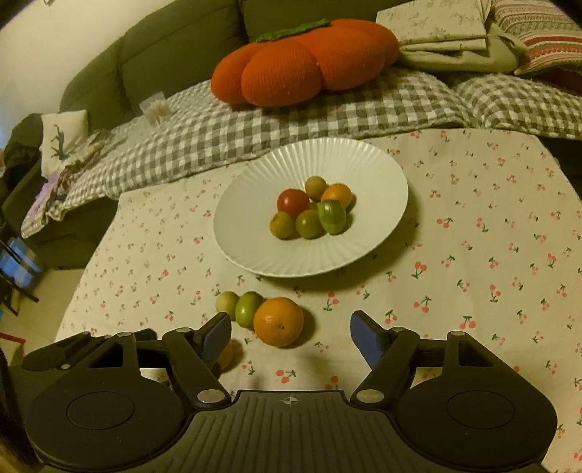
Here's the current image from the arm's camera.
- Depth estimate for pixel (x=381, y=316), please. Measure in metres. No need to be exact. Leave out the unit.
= 0.21
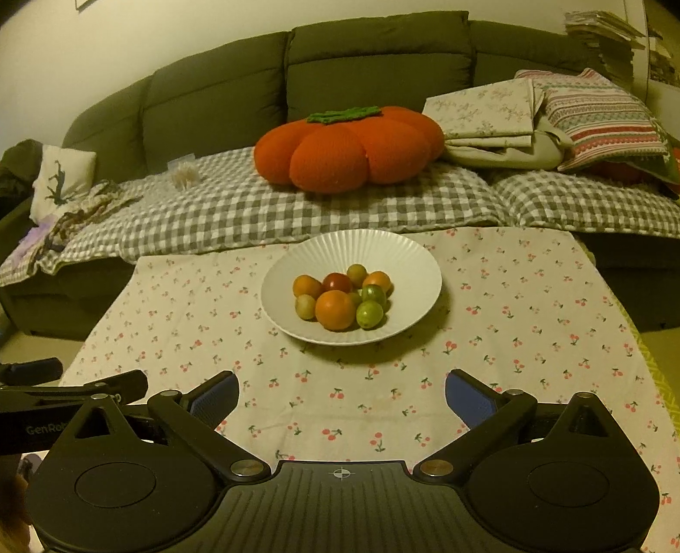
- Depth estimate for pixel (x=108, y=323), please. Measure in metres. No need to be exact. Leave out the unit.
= 0.43
